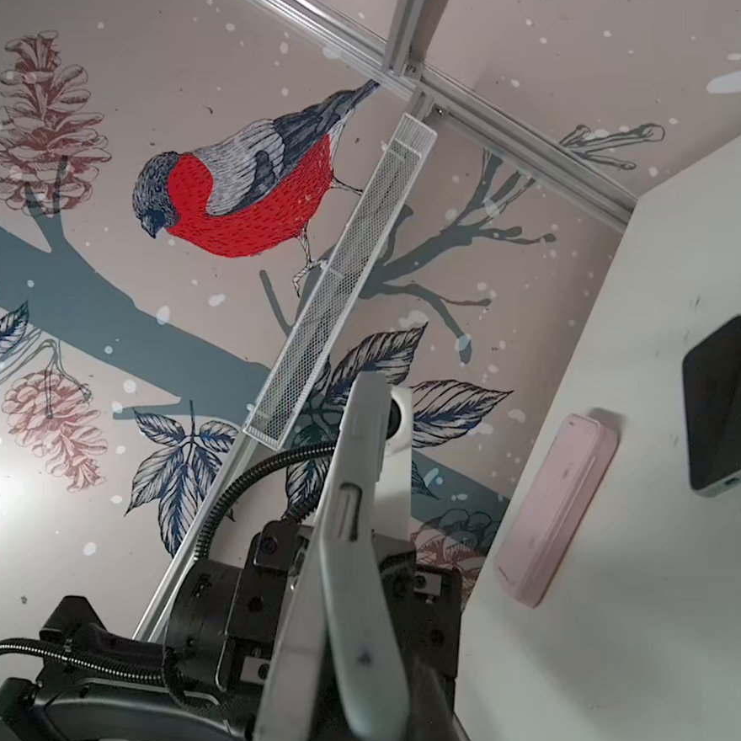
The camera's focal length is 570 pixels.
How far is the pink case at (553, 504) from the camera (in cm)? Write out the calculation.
Real size ~ 19.9 cm
Edge pixels: (509, 594), (596, 420)
Size in pixels = sqrt((596 - 509)**2 + (594 - 420)**2) = 195 px
Depth = focal length * real size / size in pixels = 570 * 19.9 / 195 = 58.2 cm
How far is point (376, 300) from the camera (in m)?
0.852
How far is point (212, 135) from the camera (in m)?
0.824
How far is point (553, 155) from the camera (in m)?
0.868
